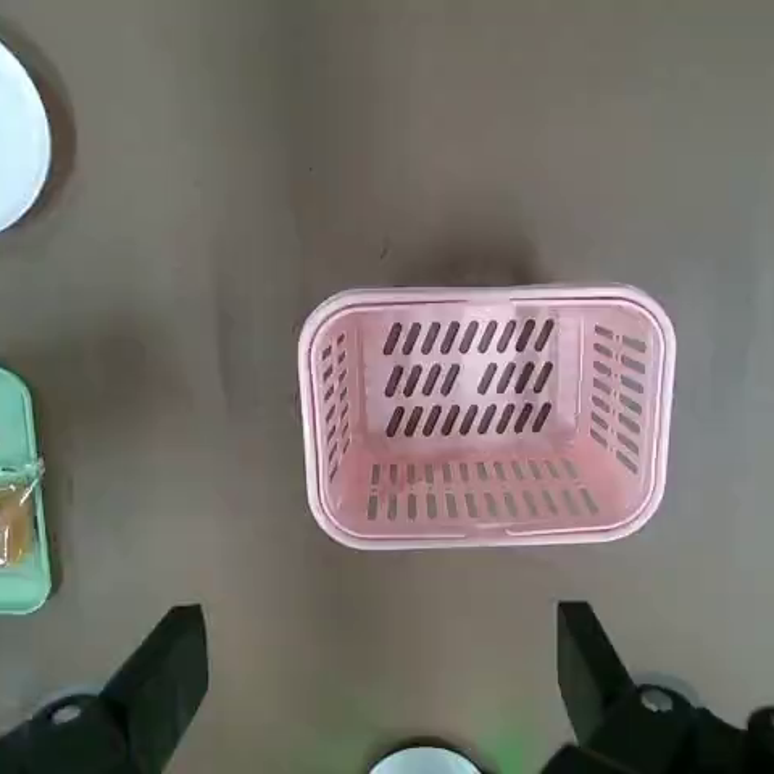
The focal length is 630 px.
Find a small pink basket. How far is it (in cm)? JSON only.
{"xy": [478, 418], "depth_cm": 62.1}
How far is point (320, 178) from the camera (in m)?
0.564
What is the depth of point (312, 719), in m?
0.702
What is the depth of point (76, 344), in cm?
59.7
